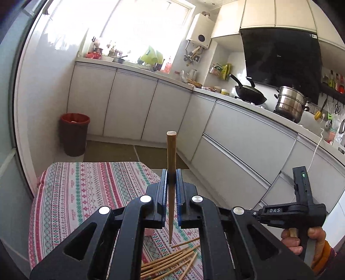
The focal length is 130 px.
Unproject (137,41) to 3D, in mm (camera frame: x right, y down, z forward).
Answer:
(-460, -1317, 1362)

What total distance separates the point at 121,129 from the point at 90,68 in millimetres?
671

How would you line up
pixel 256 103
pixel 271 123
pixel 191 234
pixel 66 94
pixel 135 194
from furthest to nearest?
1. pixel 256 103
2. pixel 66 94
3. pixel 271 123
4. pixel 135 194
5. pixel 191 234

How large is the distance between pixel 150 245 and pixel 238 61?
2.013m

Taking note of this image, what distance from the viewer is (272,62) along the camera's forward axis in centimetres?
86.2

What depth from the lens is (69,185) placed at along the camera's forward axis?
373 millimetres

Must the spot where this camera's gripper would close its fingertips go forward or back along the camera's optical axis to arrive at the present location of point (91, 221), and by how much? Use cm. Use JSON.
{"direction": "back", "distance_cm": 7.8}

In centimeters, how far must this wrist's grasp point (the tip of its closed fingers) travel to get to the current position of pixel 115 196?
41.4

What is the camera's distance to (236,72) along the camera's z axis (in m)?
1.444

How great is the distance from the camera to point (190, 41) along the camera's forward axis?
1.479 metres

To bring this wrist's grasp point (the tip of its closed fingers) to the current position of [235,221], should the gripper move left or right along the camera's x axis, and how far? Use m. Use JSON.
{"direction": "right", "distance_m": 0.035}

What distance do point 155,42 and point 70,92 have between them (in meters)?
1.291

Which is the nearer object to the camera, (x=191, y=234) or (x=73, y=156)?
(x=191, y=234)

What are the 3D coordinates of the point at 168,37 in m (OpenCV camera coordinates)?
(-0.052, -1.482, 1.477)

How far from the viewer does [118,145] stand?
4.226ft

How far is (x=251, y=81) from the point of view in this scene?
38.62 inches

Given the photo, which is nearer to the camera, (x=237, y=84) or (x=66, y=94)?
(x=66, y=94)

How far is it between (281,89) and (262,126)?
428mm

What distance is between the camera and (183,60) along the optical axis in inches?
65.14

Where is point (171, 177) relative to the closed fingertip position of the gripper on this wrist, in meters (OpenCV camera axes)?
(-0.001, -0.003, -0.019)

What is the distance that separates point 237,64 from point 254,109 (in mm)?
1119

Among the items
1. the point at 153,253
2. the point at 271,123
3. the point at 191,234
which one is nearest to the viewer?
the point at 153,253

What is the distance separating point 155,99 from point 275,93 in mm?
1232

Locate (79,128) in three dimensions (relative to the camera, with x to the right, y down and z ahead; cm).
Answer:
(-68.8, -8.8, 80.7)

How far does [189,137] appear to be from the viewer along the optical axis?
134.1cm

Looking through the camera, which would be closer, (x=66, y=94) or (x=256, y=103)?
(x=66, y=94)

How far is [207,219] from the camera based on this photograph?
0.061 m
